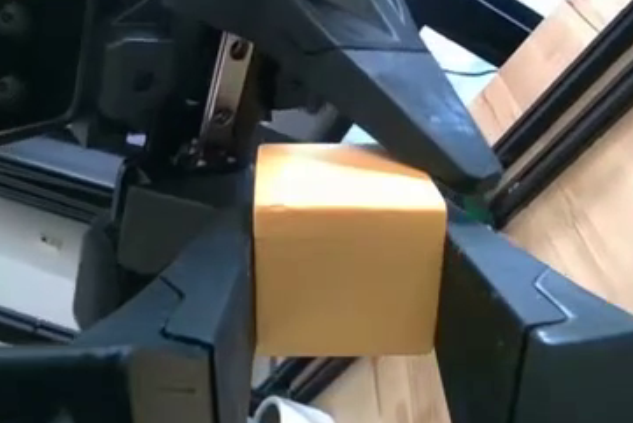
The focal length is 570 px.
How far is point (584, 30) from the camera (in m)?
0.550
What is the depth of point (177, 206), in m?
0.165
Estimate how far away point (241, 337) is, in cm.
8.3
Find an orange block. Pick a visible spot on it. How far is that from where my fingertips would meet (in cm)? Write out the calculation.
Where the fingertips would meet: at (336, 227), depth: about 10.9 cm
Orange block: at (349, 207), depth: about 9.0 cm
Ahead = object depth - fingertip depth = 9.0 - 10.9 = -1.9 cm
Right of the fingertips: about 0.0 cm
Down from the fingertips: about -0.6 cm
Straight-line distance = sqrt(ahead^2 + right^2 + down^2) = sqrt((-1.9)^2 + 0.0^2 + (-0.6)^2) = 2.0 cm
